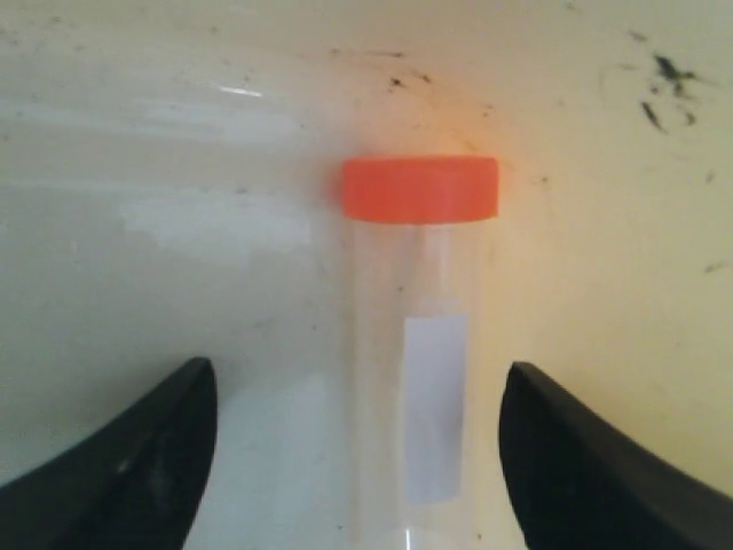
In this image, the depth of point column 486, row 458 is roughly 15 centimetres.
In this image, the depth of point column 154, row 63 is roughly 10 centimetres.
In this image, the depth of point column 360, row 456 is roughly 14 centimetres.
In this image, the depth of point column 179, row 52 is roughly 11 centimetres.
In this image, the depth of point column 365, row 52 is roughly 12 centimetres.
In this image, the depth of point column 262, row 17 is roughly 11 centimetres.
